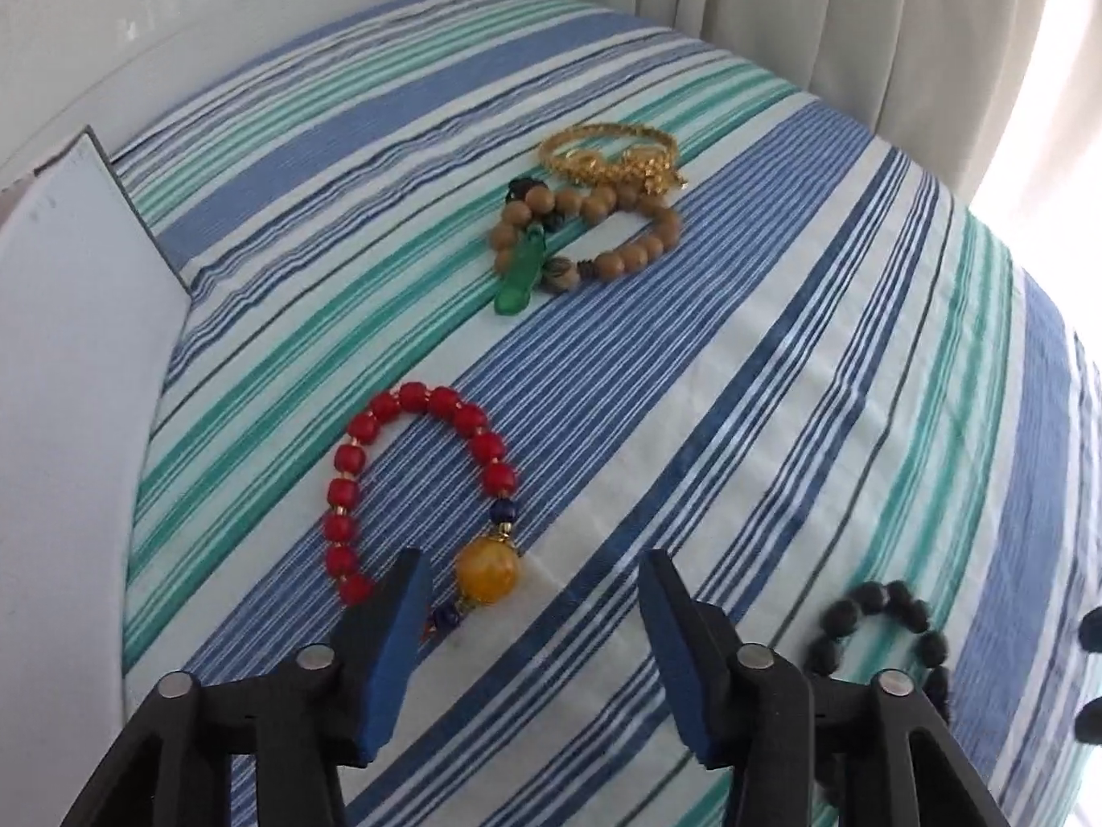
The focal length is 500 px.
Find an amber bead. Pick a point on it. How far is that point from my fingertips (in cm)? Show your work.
Where the fingertips would meet: at (532, 564), depth ~ 13.1 cm
Amber bead: at (484, 564), depth ~ 12.4 cm
Forward = object depth - fingertip depth = 12.4 - 13.1 = -0.7 cm
Right of the fingertips ~ -1.2 cm
Down from the fingertips ~ -0.2 cm
Straight-line distance = sqrt(forward**2 + right**2 + down**2) = sqrt((-0.7)**2 + (-1.2)**2 + (-0.2)**2) = 1.4 cm
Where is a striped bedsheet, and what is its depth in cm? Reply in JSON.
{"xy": [837, 390], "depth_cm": 16.2}
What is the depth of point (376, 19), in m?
0.313
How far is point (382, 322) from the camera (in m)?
0.169
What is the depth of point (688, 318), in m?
0.172
